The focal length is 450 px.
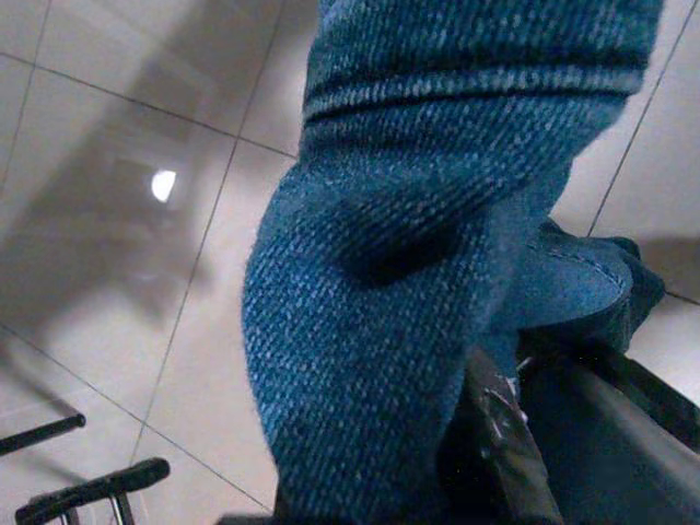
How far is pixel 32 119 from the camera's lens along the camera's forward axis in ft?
3.09

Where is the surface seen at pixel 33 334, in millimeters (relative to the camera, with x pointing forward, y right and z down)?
(949, -695, 157)

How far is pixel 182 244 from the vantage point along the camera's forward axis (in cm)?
81.5

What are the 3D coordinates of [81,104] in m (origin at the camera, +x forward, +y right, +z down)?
(0.892, -0.555, -0.323)

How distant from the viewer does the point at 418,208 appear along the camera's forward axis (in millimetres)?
54

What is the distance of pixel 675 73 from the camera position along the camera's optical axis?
53.7cm

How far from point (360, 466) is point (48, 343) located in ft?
3.61

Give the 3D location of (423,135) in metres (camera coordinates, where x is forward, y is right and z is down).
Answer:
(0.056, 0.009, -0.016)

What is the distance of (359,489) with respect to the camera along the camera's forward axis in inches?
2.12

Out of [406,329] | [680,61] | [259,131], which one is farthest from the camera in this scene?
[259,131]

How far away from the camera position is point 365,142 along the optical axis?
6.1cm

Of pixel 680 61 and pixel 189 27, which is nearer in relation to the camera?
pixel 680 61

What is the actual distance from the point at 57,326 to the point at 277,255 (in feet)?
3.51

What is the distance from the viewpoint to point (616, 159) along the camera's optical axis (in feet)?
1.85

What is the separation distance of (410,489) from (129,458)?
98.0 cm

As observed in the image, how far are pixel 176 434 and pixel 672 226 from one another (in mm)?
856

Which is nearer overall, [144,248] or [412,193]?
[412,193]

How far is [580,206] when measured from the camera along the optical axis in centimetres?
58.2

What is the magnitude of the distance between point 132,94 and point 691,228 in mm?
949

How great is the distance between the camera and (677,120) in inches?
21.15

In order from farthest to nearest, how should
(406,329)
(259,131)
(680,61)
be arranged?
(259,131), (680,61), (406,329)

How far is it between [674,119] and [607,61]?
0.63 meters
